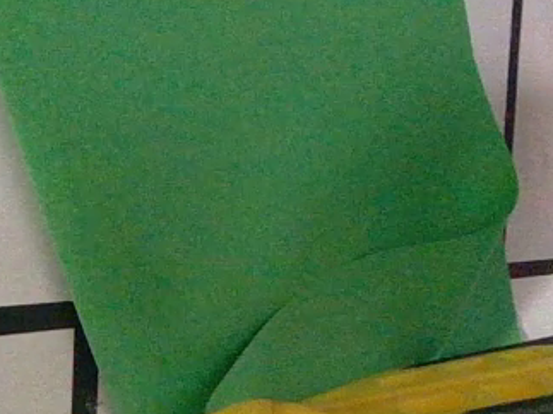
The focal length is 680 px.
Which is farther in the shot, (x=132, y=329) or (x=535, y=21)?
(x=535, y=21)

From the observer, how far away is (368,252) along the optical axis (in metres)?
0.129

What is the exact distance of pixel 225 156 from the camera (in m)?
0.109

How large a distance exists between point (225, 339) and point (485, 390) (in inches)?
1.62

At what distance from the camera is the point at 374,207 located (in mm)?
130

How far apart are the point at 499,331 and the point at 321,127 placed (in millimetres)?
69

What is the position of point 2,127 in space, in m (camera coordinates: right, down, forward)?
(-0.036, -0.010, 0.087)

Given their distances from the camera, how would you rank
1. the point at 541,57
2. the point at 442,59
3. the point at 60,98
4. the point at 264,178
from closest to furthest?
the point at 60,98, the point at 264,178, the point at 442,59, the point at 541,57

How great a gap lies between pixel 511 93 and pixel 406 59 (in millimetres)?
36

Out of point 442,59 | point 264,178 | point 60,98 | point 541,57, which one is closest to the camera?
point 60,98

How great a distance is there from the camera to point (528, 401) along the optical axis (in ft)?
0.313

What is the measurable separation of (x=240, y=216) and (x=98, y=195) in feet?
0.082

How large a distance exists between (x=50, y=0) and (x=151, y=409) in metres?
0.061

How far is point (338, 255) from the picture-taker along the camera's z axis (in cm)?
12.4

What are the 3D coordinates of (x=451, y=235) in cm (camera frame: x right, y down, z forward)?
(3.6, 0.6, 14.2)

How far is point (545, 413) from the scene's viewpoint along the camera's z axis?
9.0 centimetres

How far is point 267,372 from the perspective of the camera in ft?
0.363

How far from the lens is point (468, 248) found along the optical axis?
0.141 m

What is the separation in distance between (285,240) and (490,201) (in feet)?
0.183

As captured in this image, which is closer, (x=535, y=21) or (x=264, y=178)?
(x=264, y=178)

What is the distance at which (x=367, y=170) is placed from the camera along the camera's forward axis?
12.9 cm

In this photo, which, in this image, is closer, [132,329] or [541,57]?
[132,329]

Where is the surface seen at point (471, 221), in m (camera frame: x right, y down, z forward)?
(0.041, 0.003, 0.145)
